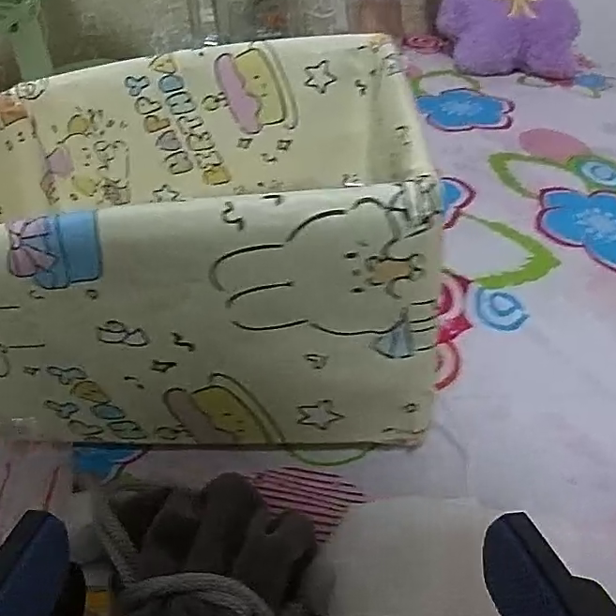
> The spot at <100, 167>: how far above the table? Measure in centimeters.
approximately 4.8 centimeters
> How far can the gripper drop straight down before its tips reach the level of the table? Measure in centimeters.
approximately 4.7 centimeters
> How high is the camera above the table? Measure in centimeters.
approximately 16.4 centimeters
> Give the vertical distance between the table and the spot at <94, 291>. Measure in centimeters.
approximately 7.8 centimeters
